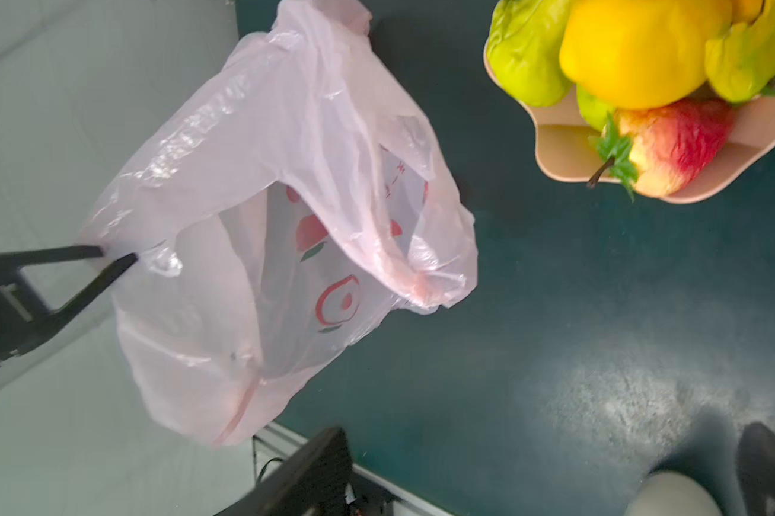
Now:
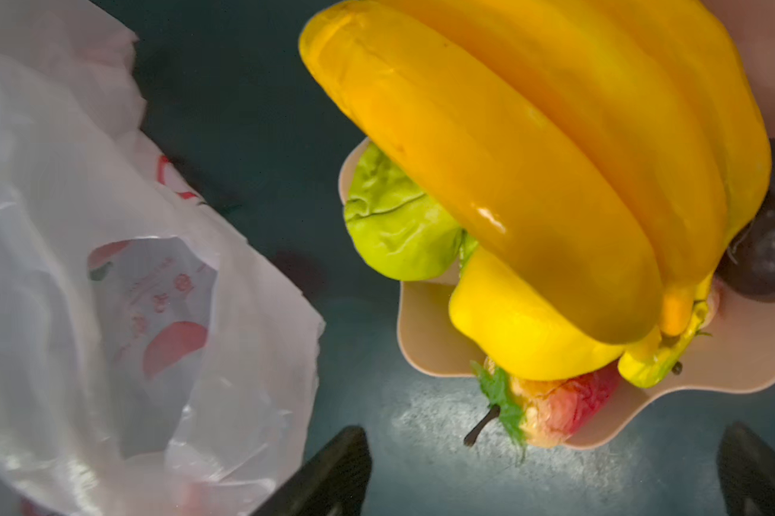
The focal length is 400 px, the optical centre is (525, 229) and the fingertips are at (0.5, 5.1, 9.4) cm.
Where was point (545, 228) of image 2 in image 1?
out of view
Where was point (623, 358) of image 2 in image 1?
[705, 49]
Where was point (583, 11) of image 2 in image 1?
out of view
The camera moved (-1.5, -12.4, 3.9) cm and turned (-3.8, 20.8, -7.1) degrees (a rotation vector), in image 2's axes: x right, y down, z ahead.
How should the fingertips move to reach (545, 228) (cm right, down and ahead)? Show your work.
Same point in image 1: out of view, so can't triangulate
Depth by eye: about 9.2 cm
Right of the camera = (x - centre x) * depth / focal length = (545 - 525) * 9.2 / 400 = 0.5 cm
Down from the camera = (y - centre y) * depth / focal length = (228 - 229) * 9.2 / 400 = 0.0 cm
Offset = (right, down, depth) - fingertips = (0.5, 0.0, 9.2) - (0.5, 5.1, 9.4) = (0.0, -5.1, -0.2) cm
Between the fingers? no
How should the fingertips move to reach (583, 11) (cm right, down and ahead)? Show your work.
Same point in image 1: out of view, so can't triangulate
Depth by eye: about 10.8 cm
Right of the camera: about 1.6 cm
Down from the camera: about -5.5 cm
Offset = (right, down, depth) - fingertips = (1.6, -5.5, 10.8) - (0.5, 5.1, 9.4) = (1.1, -10.6, 1.4) cm
Between the fingers? no
